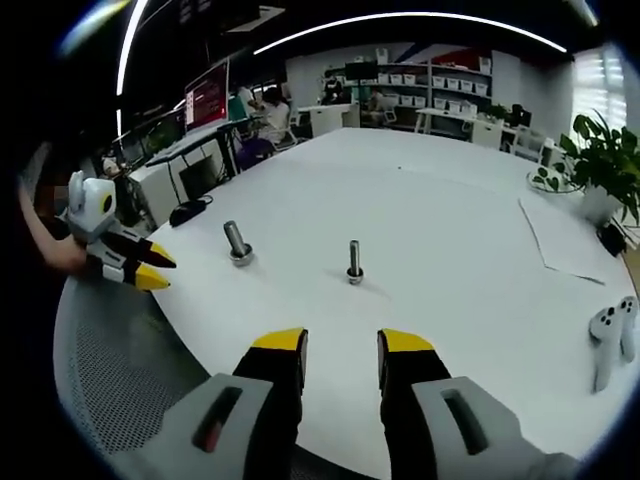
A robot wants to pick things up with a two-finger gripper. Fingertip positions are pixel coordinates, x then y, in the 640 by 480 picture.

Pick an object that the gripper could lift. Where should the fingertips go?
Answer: [[224, 254], [247, 230]]

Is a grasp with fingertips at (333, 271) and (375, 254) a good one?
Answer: Yes

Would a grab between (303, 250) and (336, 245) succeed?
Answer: No

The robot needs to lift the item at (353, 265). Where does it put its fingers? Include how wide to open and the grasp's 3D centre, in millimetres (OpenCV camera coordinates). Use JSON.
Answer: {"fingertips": [[336, 264], [373, 260]], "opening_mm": 42, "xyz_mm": [26, 27, 239]}

